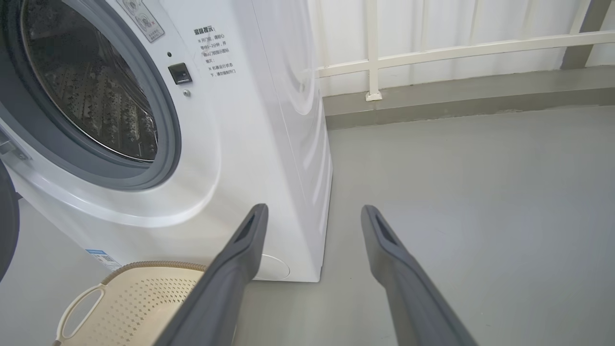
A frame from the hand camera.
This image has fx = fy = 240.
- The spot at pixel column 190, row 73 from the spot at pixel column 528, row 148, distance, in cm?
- Just about 95.6 cm.
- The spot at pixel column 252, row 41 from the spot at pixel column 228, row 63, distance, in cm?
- Just about 3.4 cm.
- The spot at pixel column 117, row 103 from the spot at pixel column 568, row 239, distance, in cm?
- Just about 106.7 cm.
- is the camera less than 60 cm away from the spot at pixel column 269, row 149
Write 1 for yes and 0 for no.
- 1
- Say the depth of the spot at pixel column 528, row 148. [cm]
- I'd estimate 73.1 cm.
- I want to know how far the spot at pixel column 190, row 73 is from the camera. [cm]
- 26.7 cm, roughly.
